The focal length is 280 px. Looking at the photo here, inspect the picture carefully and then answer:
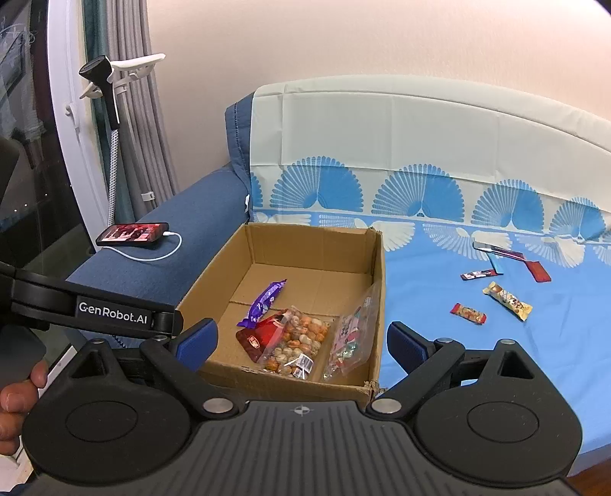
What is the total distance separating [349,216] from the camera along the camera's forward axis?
31.96 inches

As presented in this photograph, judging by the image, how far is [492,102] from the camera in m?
0.58

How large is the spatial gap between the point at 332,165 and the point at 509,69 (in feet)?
2.35

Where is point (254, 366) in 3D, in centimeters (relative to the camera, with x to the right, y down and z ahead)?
(-7.4, 16.8, 40.5)

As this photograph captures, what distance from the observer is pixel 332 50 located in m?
0.75

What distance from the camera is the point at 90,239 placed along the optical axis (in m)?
1.00

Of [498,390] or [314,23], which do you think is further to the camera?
[314,23]

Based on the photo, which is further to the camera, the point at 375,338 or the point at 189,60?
the point at 189,60

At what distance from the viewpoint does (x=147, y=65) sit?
1.981 feet

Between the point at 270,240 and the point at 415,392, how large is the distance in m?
0.55

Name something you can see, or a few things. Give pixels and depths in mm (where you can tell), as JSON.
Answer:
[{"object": "phone", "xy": [131, 233], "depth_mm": 502}, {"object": "purple bar", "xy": [264, 298], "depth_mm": 500}, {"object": "clear candy bag", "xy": [353, 336]}, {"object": "white stand", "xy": [137, 64], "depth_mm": 586}, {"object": "red pouch", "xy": [257, 336], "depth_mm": 448}, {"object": "open cardboard box", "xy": [376, 290], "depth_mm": 400}]

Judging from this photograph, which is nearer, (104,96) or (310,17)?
(104,96)

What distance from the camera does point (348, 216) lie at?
81.2 cm

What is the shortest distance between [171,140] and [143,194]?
0.33 m

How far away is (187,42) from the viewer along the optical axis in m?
0.81

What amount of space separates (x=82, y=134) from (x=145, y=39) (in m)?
0.47

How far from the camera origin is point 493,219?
0.70 meters

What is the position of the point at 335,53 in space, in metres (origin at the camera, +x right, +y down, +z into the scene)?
(0.103, -0.653, 0.749)
